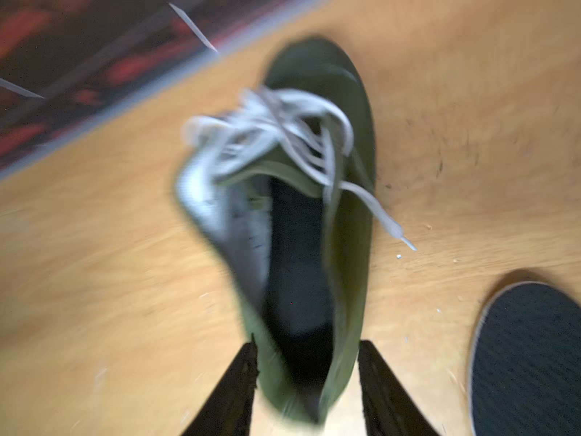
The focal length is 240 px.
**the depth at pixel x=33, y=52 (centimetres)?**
~27.7 cm

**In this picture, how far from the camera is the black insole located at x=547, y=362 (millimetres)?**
~141 mm

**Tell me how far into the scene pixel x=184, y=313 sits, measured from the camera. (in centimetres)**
~24.2 cm

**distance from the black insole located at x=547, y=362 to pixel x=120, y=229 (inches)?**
~15.3 in

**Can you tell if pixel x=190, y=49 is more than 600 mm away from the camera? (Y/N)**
N

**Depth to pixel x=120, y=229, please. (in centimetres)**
~29.2 cm

